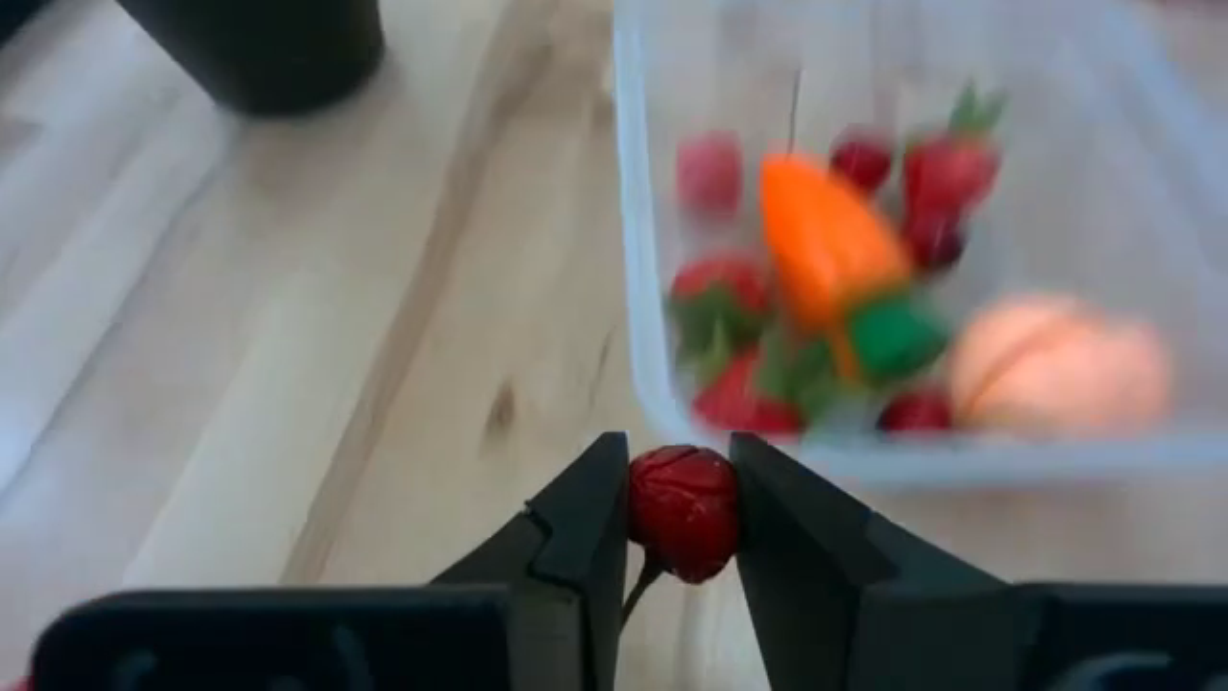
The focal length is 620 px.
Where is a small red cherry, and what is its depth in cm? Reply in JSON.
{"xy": [918, 409], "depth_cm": 18.1}
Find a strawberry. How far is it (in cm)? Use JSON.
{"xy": [952, 160], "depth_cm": 22.3}
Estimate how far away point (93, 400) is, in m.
0.207
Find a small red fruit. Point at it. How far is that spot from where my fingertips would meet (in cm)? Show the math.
Where the fingertips would meet: pixel (677, 461), depth: about 11.0 cm
Small red fruit: pixel (684, 480), depth: about 9.7 cm
Ahead = object depth - fingertip depth = 9.7 - 11.0 = -1.3 cm
Right of the fingertips: about 0.0 cm
Down from the fingertips: about 0.1 cm
Total distance = sqrt(ahead^2 + right^2 + down^2) = sqrt((-1.3)^2 + 0.0^2 + 0.1^2) = 1.3 cm
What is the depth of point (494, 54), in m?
0.292
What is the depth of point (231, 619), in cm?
3.5
